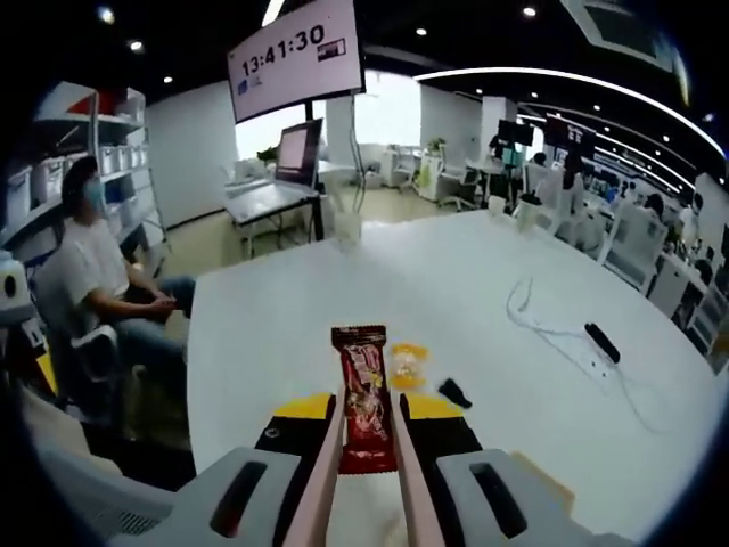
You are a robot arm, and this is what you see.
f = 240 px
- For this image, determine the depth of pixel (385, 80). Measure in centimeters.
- Depth: 372.3 cm.
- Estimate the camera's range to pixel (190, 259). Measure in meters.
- Close to 2.296 m.
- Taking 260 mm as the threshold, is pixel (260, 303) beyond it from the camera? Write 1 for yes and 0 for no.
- 1
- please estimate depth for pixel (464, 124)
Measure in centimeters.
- It's about 474.6 cm away.
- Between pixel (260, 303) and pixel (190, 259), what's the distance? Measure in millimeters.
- Close to 2677 mm.
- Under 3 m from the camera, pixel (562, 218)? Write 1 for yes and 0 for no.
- 1
